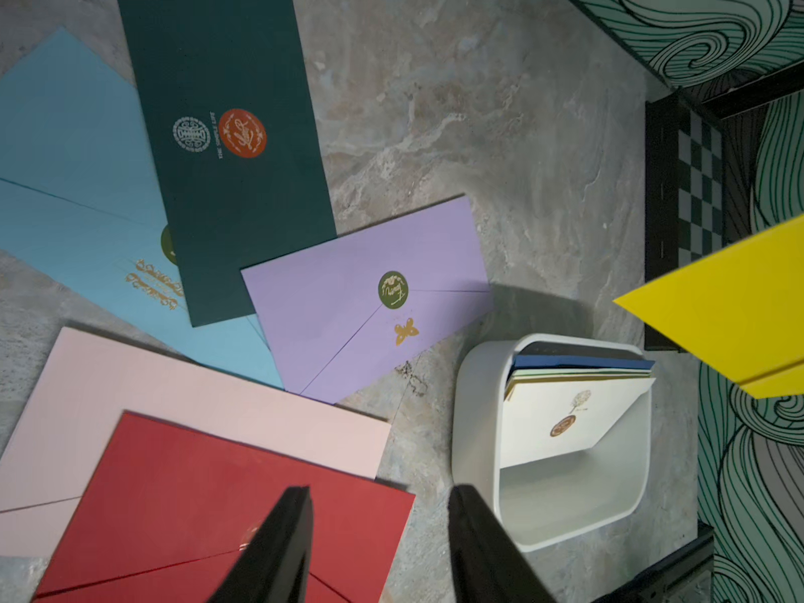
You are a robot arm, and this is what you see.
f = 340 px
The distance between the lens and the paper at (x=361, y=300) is 27.1 cm.
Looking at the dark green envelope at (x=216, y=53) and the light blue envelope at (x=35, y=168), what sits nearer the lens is the light blue envelope.
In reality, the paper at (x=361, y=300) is 10.9 cm wide.
